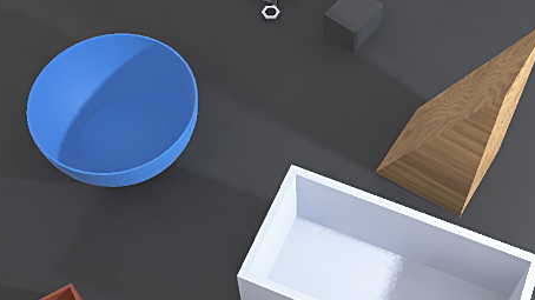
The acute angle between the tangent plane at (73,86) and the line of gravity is 27 degrees.
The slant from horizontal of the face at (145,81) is 55 degrees.
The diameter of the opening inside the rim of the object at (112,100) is 140 mm.
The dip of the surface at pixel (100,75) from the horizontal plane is 60 degrees.
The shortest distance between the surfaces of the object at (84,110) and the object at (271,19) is 121 mm.
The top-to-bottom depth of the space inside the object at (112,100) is 63 mm.
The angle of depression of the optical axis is 60 degrees.
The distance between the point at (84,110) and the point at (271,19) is 203 mm.
